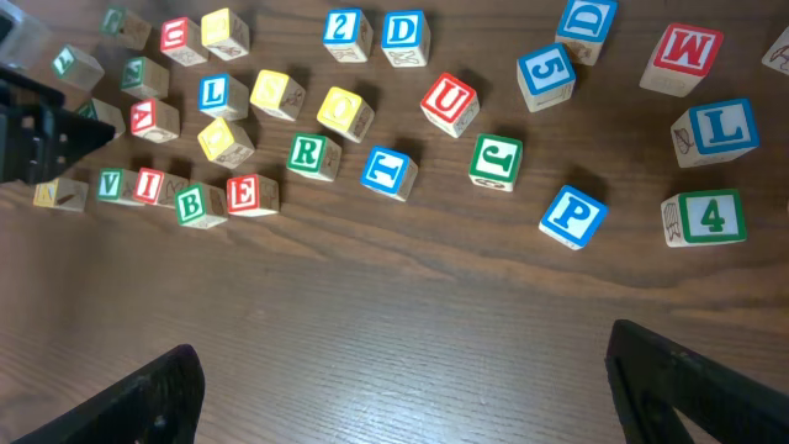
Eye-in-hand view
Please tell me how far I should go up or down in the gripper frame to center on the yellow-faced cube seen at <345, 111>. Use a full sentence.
In the wrist view, the vertical jog that puts the tool tip in line with the yellow-faced cube seen at <345, 111> is 0.019 m up.
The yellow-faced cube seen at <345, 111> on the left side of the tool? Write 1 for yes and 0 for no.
1
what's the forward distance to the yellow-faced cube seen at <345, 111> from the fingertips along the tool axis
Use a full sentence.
Projected onto the approach axis, the distance from the fingertips to the yellow-faced cube seen at <345, 111> comes to 0.243 m.
